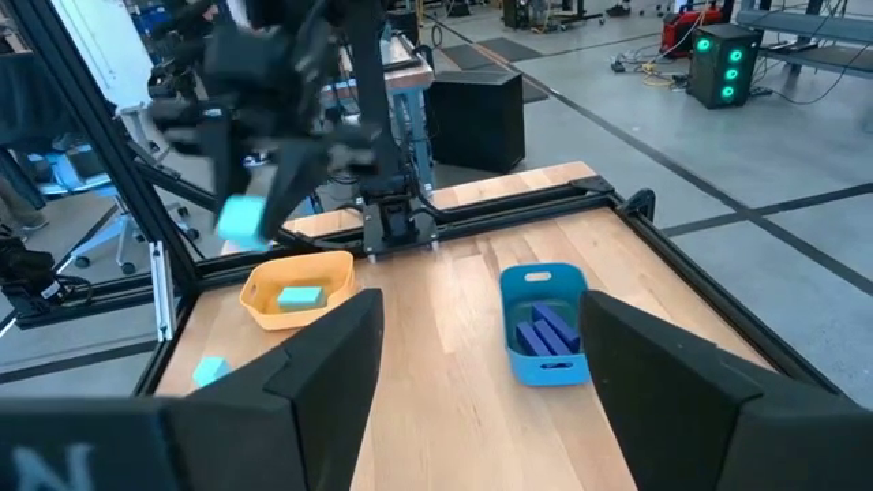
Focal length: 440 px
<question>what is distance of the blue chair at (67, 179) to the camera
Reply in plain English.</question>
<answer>It's 218.7 cm away.</answer>
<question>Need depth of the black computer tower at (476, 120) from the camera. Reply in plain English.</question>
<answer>260.1 cm from the camera.</answer>
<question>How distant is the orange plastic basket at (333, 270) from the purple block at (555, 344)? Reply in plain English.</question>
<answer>Somewhere around 33.6 cm.</answer>
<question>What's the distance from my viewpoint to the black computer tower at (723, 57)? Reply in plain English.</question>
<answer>309.3 cm or so.</answer>
